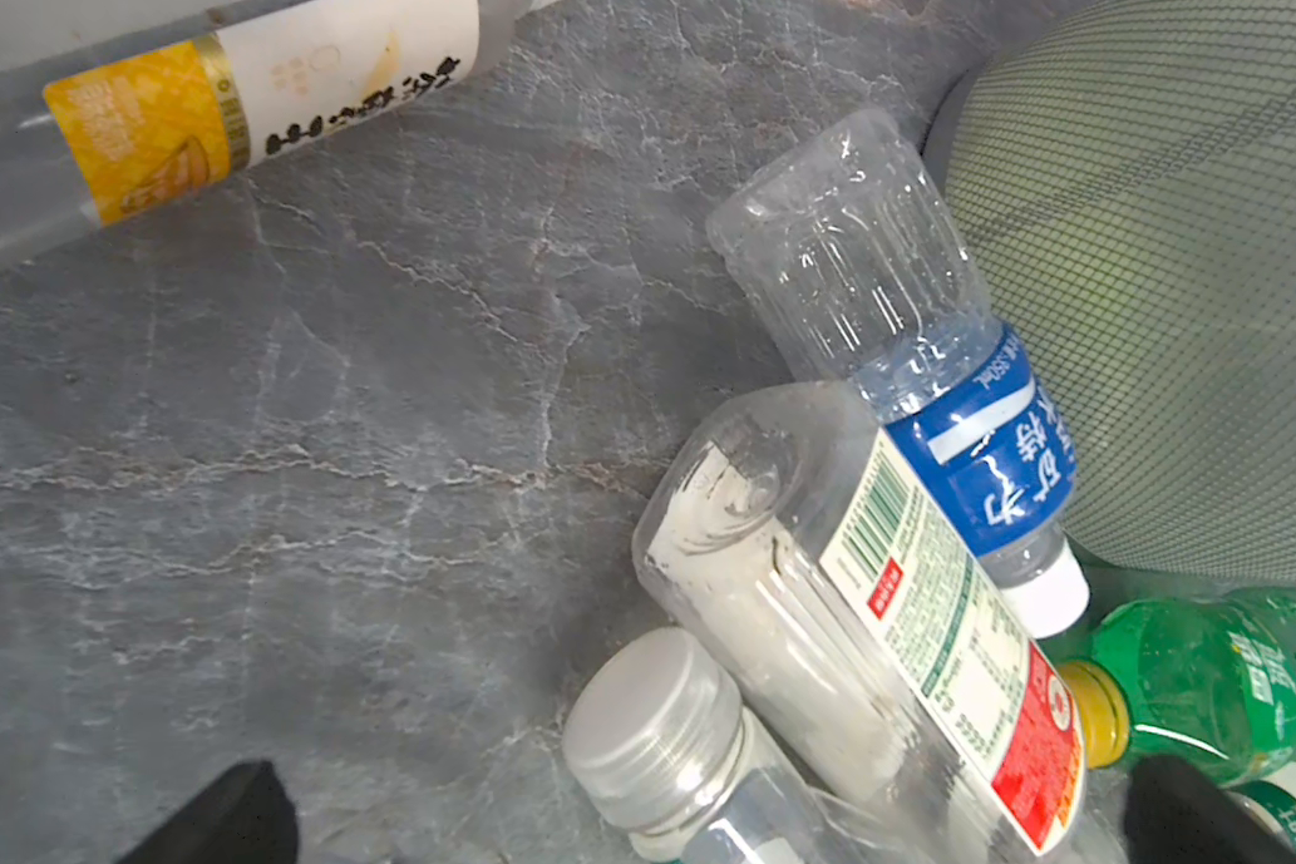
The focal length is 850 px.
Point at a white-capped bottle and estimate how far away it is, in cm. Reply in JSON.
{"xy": [68, 38], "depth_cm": 14.2}
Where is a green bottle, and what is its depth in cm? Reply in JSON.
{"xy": [1231, 680], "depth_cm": 28.8}
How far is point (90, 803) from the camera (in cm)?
16.8
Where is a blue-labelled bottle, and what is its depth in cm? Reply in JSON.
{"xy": [838, 241], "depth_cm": 22.9}
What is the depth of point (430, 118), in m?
0.229
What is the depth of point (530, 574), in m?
0.222
